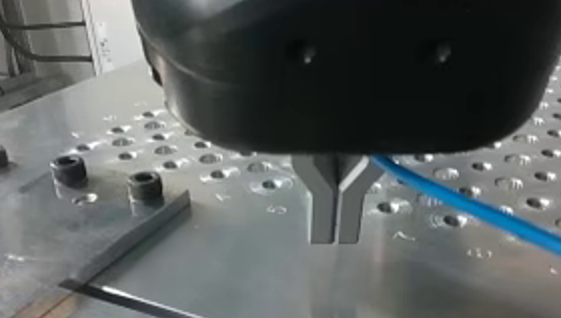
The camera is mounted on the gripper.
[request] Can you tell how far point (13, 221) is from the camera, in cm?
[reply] Roughly 17.4 centimeters
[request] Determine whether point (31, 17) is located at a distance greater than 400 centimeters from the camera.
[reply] No
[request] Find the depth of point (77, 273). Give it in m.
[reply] Roughly 0.150 meters
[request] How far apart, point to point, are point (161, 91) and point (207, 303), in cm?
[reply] Roughly 17.1 centimeters
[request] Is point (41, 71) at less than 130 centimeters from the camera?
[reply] No
